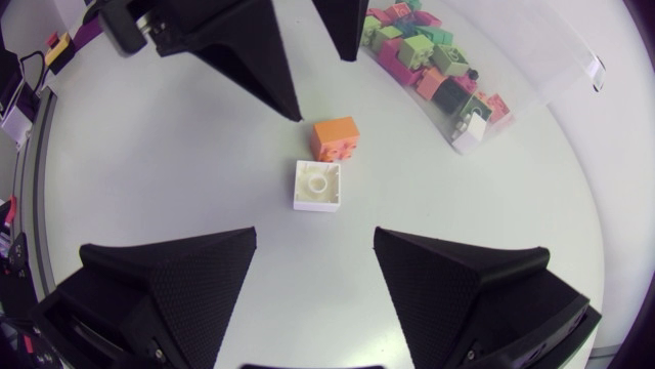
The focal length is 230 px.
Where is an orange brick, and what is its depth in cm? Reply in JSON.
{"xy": [335, 133], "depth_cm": 17.0}
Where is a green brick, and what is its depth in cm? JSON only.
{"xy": [448, 59], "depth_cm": 16.5}
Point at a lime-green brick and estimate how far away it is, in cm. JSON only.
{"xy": [417, 46], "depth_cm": 18.8}
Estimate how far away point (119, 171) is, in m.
0.167
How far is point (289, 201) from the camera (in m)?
0.178
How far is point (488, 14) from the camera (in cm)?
34.3
